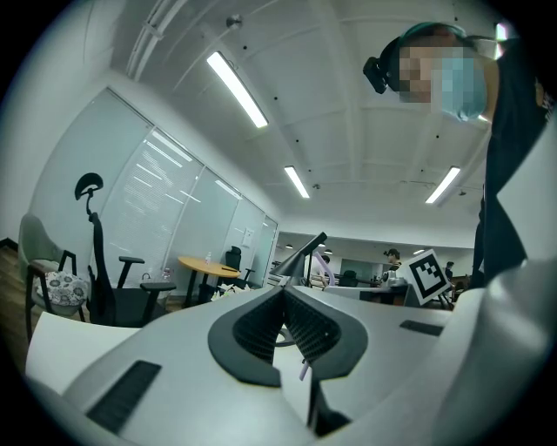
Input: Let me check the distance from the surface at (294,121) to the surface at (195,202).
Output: ~2.48 meters
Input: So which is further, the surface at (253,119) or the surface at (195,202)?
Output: the surface at (195,202)
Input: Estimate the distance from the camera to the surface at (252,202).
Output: ~3.31 meters
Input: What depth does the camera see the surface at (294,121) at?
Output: ~2.29 meters
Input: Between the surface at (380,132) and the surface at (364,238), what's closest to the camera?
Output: the surface at (380,132)
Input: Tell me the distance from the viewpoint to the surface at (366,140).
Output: ~2.20 meters
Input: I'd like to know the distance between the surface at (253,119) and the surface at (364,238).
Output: ~3.83 meters
